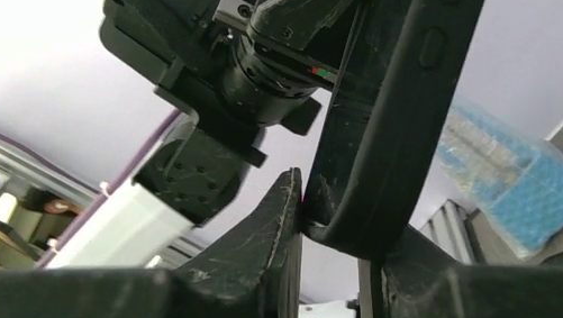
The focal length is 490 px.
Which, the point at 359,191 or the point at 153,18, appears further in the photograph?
the point at 153,18

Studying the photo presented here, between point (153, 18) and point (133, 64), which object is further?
point (133, 64)

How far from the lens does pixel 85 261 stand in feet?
1.295

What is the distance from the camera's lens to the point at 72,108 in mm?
721

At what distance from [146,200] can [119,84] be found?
15.78 inches

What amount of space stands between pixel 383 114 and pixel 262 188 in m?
0.646

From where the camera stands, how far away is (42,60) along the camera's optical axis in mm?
694

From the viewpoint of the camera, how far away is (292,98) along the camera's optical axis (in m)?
0.269

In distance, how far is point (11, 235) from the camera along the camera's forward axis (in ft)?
2.139

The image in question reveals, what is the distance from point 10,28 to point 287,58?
0.617 meters

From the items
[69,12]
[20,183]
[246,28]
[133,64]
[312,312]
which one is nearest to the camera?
[246,28]

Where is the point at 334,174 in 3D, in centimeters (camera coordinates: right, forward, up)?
(1.3, 11.7, -0.4)

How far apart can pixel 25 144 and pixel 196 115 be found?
569mm

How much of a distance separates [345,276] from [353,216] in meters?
0.715

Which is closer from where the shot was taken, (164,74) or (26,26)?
(164,74)

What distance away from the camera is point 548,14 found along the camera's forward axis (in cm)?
55.5

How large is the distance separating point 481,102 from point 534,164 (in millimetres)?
187

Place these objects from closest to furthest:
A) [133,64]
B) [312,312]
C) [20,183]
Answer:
1. [133,64]
2. [312,312]
3. [20,183]

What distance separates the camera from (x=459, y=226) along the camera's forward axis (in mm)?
648

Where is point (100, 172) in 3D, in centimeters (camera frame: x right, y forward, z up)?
(-26.6, 76.5, -1.9)

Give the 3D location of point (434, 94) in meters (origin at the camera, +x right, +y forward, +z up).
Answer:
(0.029, 0.089, 0.012)

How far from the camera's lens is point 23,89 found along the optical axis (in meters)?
0.719

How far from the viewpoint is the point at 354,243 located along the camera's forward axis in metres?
0.096
